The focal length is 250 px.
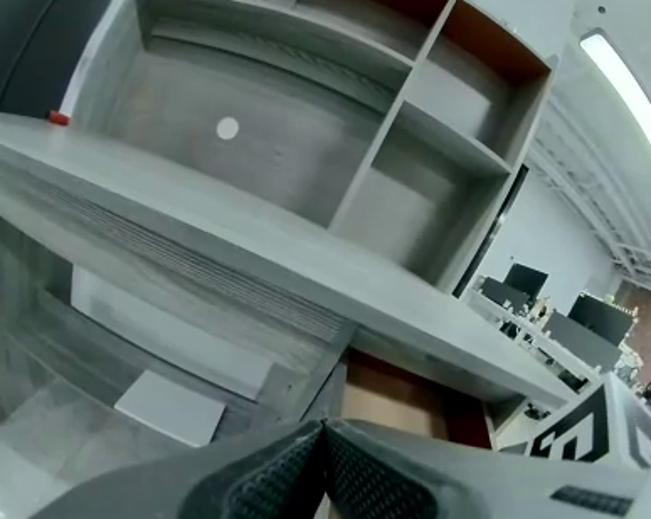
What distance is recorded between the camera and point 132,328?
45.8cm

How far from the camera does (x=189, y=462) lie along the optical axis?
52mm

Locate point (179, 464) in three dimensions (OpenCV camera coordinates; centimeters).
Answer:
(-4.1, 5.6, 5.0)

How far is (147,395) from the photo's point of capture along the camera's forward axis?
387 millimetres

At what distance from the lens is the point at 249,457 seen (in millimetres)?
60

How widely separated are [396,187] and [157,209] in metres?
0.504

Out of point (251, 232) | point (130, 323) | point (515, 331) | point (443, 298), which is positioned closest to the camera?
point (251, 232)

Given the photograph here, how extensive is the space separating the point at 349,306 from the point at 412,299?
0.359 ft

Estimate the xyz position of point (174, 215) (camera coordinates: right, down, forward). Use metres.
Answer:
(-0.075, -0.024, 0.116)

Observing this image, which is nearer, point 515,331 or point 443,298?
point 443,298

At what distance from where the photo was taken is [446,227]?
0.554 meters

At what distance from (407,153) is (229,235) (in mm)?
507

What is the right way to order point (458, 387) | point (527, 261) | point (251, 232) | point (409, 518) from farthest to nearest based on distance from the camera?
point (527, 261) → point (458, 387) → point (251, 232) → point (409, 518)

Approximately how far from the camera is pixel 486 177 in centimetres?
48.4

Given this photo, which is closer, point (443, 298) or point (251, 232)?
point (251, 232)

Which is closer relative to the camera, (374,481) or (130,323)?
(374,481)

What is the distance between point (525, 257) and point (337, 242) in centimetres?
409.6

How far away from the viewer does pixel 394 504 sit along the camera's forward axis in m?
0.051

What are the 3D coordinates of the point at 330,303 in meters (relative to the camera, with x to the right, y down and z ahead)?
(0.003, 0.022, 0.125)

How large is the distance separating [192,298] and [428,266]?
52.0cm

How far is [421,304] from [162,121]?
64.4 cm

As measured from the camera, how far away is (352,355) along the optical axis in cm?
26.6

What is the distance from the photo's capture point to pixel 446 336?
0.477ft
